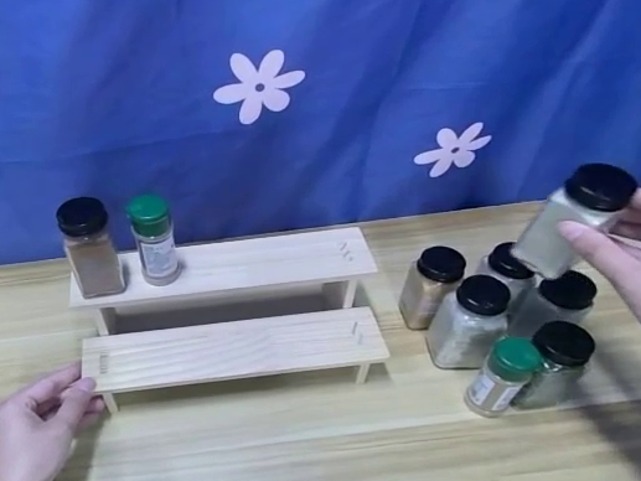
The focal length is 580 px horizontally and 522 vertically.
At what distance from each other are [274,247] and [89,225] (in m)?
0.199

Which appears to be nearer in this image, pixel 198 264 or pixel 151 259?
pixel 151 259

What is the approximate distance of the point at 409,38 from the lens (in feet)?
1.945

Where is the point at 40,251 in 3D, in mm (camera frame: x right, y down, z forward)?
(-333, 14, 652)

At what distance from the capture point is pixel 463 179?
2.601ft

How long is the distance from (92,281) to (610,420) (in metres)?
0.511

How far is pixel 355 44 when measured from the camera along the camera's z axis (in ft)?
1.872

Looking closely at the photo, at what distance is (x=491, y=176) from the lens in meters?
0.807

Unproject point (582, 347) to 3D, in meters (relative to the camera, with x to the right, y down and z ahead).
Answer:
(0.218, 0.103, 0.570)

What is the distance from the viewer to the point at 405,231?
0.793 m

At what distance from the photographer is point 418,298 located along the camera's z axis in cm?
64.8

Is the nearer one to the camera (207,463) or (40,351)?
(207,463)

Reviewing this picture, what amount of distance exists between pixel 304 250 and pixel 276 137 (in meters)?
0.141

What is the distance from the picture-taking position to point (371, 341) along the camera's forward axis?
1.981ft

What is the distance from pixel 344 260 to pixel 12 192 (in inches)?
14.10

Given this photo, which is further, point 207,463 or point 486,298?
point 486,298

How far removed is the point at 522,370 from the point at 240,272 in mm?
262

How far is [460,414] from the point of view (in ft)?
2.011

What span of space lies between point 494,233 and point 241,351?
0.397 meters

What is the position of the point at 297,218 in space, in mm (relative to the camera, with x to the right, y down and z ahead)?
(-30, -31, 774)

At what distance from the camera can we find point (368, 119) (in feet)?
2.195
